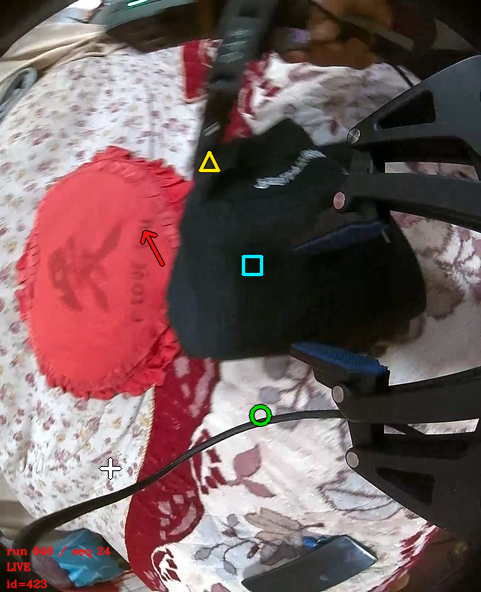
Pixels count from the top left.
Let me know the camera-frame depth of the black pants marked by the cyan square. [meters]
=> 0.158 metres, roughly.
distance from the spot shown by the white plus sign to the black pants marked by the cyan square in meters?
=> Approximately 0.499 metres.
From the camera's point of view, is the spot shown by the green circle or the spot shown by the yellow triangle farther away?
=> It would be the spot shown by the green circle.
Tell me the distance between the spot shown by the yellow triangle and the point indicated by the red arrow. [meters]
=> Best guess: 0.166 metres.
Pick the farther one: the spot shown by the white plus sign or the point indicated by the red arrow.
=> The spot shown by the white plus sign is deeper.
